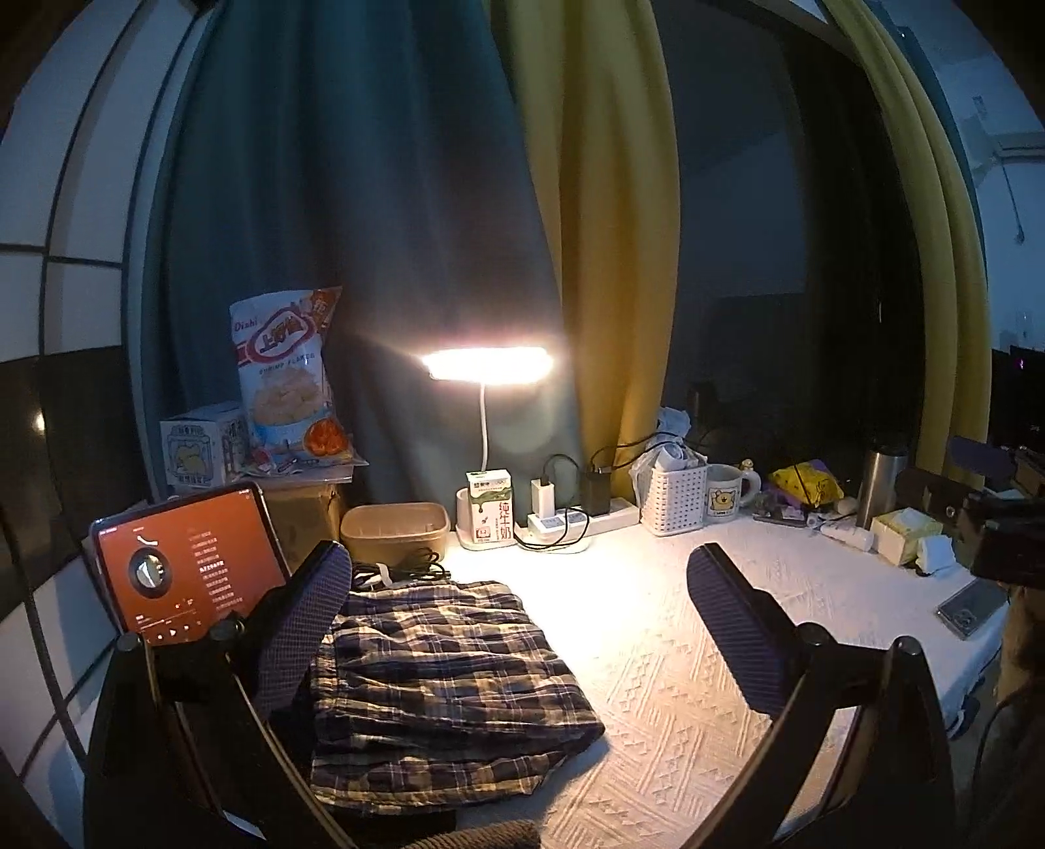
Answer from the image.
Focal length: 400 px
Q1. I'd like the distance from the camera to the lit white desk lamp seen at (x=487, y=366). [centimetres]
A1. 51.8 cm

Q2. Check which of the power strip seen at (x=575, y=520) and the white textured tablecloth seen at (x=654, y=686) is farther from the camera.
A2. the power strip

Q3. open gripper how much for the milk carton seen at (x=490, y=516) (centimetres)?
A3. 6.4 cm

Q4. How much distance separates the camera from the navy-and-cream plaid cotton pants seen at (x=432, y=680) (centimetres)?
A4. 29.1 cm

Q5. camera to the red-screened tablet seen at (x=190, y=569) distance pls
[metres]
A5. 0.320 m

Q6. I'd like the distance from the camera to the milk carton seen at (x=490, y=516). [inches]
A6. 24.1 in

